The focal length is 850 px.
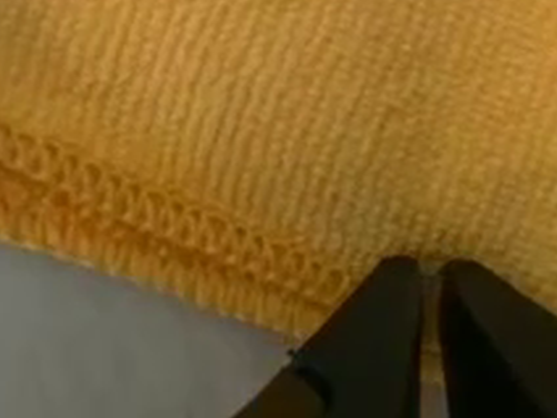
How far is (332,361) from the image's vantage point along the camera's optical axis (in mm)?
77

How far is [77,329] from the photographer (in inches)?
4.33

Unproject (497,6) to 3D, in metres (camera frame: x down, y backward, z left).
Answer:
(-0.027, -0.109, -0.029)

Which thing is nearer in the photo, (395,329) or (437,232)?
(395,329)

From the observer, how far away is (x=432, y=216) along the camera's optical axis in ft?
0.352

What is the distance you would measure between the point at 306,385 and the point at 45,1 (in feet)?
0.197

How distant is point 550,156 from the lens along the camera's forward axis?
107mm

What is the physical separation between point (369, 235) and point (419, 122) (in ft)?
0.052

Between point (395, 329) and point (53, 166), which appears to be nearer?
point (395, 329)

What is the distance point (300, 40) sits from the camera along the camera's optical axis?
10.6cm

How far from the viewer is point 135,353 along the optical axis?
0.361ft

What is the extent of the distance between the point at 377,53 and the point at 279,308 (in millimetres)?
34

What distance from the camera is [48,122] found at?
0.105 meters

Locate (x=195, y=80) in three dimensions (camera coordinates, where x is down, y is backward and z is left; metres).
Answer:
(-0.016, -0.106, 0.010)

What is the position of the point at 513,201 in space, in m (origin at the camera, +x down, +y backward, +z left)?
(-0.001, -0.107, -0.030)

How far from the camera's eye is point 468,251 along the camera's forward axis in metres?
0.107

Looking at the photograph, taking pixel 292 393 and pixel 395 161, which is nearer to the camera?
pixel 292 393

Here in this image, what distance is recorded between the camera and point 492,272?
10.5cm

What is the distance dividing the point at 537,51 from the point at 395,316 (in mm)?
44

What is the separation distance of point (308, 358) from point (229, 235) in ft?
0.103
